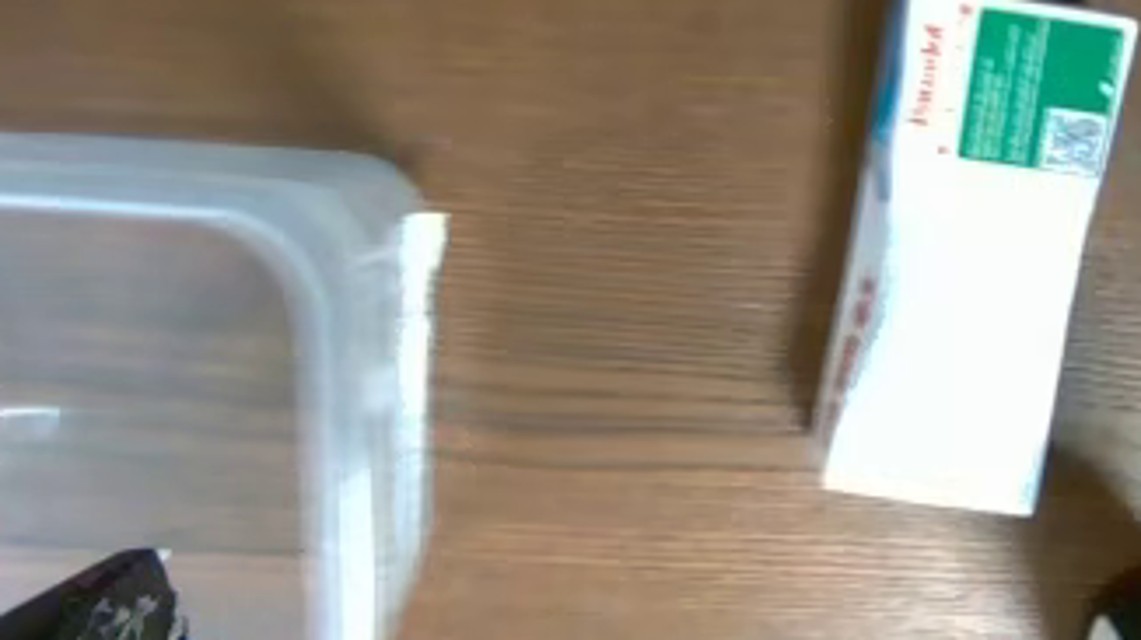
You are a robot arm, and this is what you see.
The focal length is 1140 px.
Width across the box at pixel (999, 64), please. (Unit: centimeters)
5.1 centimeters
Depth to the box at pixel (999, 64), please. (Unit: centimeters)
25.1 centimeters
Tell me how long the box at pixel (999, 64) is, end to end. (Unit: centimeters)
12.0 centimeters
